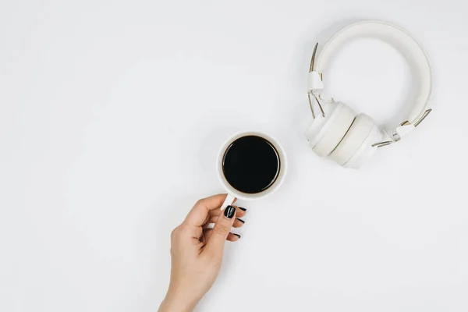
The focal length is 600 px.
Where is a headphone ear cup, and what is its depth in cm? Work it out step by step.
Pixel: (357, 142)
Edge pixels: (340, 164), (373, 120)
Size in the image = √((373 - 340)² + (164 - 120)²) = 55 px
Physical size ≈ 6.7 cm
Depth = focal length × physical size / size in the image = 600 × 6.7 / 55 = 73.1 cm
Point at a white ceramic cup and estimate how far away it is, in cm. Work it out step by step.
Pixel: (245, 195)
Edge pixels: (221, 206), (279, 143)
Size in the image = √((279 - 221)² + (206 - 143)²) = 86 px
Physical size ≈ 10.3 cm
Depth = focal length × physical size / size in the image = 600 × 10.3 / 86 = 71.9 cm
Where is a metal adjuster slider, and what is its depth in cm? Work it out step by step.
Pixel: (402, 130)
Edge pixels: (373, 147), (431, 111)
Size in the image = √((431 - 373)² + (147 - 111)²) = 68 px
Physical size ≈ 8.4 cm
Depth = focal length × physical size / size in the image = 600 × 8.4 / 68 = 74.1 cm
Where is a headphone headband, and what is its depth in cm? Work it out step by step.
Pixel: (391, 39)
Edge pixels: (317, 45), (430, 92)
Size in the image = √((430 - 317)² + (92 - 45)²) = 122 px
Physical size ≈ 15.4 cm
Depth = focal length × physical size / size in the image = 600 × 15.4 / 122 = 75.7 cm
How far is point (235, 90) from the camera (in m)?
0.81
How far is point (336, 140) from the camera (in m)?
0.73
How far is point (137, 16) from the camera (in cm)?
82.2
